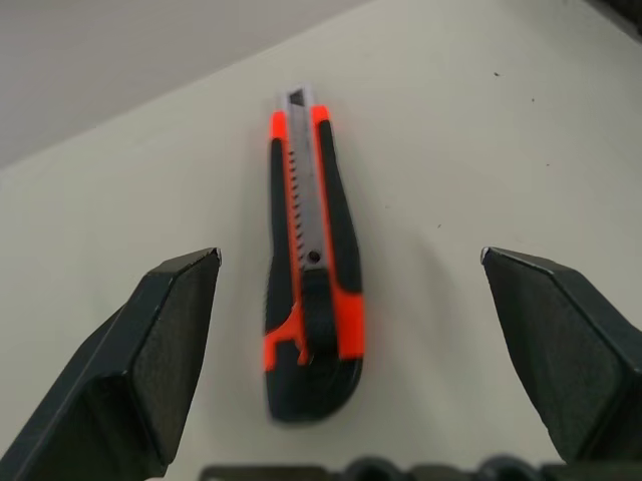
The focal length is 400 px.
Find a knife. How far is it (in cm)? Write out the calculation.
Location: (311, 291)
Edges: (271, 254), (359, 257)
Span in pixels = √((359 - 271)² + (257 - 254)²) = 88 px
Real span ≈ 3.3 cm
Distance = focal length · real span / span in pixels = 400 · 3.3 / 88 = 15.0 cm
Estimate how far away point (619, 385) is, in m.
0.060
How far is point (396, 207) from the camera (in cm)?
16.5
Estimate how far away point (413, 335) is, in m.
0.143
